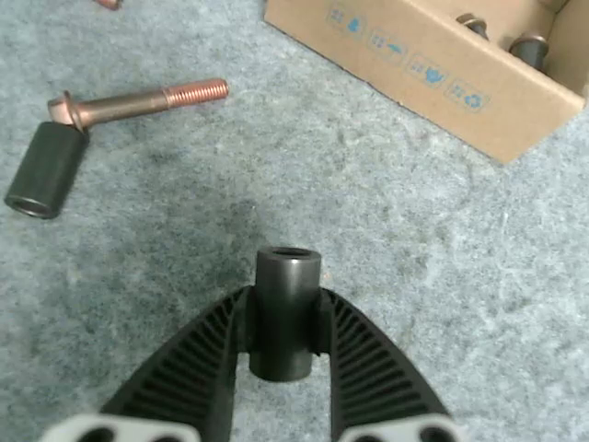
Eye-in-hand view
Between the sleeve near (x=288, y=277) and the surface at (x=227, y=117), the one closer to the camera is the sleeve near (x=288, y=277).
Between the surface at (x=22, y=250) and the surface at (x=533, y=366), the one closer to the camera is the surface at (x=22, y=250).
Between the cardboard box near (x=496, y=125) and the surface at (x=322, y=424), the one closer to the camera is the surface at (x=322, y=424).
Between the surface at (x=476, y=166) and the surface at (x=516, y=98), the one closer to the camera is the surface at (x=516, y=98).
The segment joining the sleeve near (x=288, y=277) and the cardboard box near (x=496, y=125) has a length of 14 centimetres.
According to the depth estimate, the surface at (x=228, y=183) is 18 centimetres from the camera.
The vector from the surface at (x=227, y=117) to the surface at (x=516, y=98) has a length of 13 centimetres.
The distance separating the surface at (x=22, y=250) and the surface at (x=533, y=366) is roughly 21 centimetres.
